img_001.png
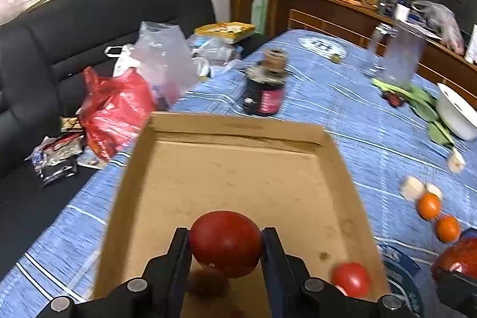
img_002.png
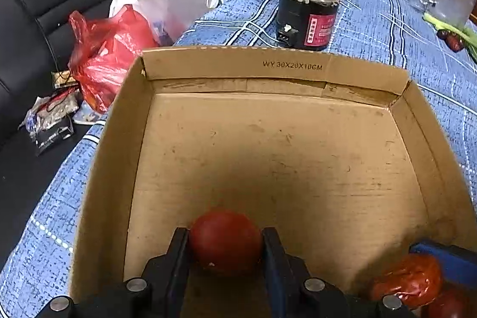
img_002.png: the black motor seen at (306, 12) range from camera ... 192 millimetres
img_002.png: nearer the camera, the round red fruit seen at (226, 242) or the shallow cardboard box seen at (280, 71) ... The round red fruit
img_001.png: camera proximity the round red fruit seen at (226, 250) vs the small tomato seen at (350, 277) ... The round red fruit
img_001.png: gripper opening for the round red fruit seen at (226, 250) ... 33 millimetres
